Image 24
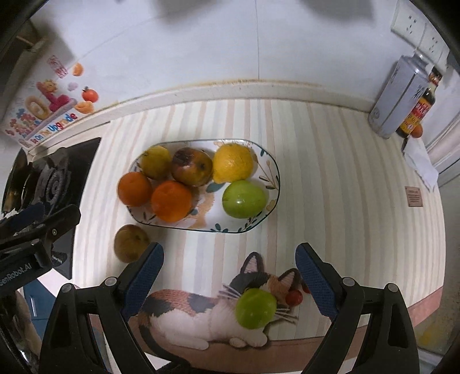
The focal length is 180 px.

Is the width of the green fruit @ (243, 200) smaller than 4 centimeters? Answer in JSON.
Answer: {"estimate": false}
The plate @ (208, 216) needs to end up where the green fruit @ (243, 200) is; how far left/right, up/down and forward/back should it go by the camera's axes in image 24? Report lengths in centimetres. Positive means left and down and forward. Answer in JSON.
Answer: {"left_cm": -5.1, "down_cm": -2.6, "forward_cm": -4.5}
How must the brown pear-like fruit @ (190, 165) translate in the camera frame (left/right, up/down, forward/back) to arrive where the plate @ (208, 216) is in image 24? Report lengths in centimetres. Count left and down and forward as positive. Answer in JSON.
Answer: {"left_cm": -2.2, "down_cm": 7.5, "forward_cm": 3.4}
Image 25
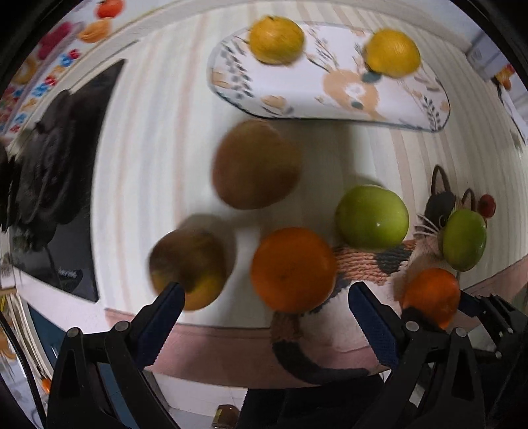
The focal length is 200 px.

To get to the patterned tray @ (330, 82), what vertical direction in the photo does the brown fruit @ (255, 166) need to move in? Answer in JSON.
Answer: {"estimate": "up"}
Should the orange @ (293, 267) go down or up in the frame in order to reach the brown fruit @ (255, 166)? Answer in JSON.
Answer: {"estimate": "up"}
